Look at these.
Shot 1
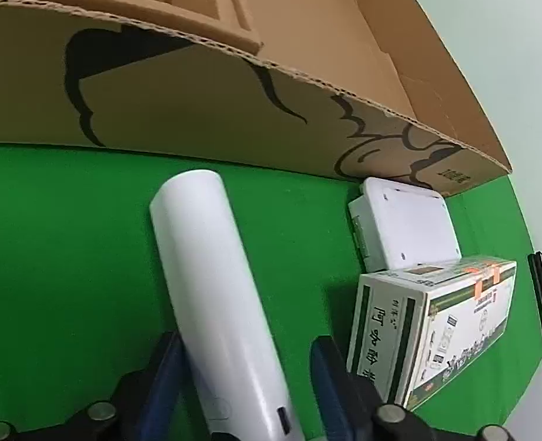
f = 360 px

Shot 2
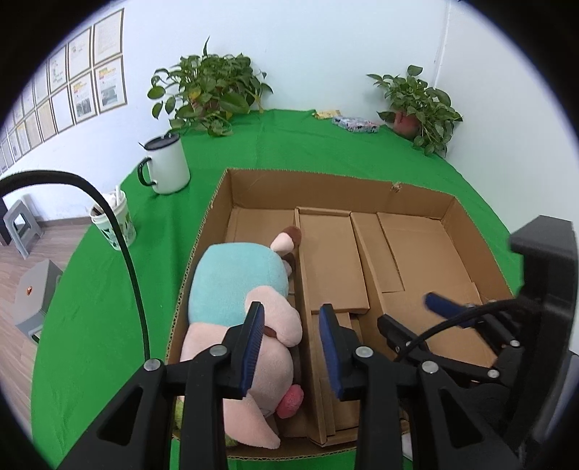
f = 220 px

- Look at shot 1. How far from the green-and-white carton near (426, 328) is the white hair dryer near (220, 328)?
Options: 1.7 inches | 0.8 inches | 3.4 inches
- 3.4 inches
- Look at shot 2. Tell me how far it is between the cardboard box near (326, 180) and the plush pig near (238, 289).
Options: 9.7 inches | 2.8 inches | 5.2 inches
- 9.7 inches
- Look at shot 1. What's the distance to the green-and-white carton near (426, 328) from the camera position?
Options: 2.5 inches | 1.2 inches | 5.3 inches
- 5.3 inches
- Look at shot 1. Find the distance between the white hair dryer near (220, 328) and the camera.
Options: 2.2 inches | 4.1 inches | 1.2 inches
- 4.1 inches
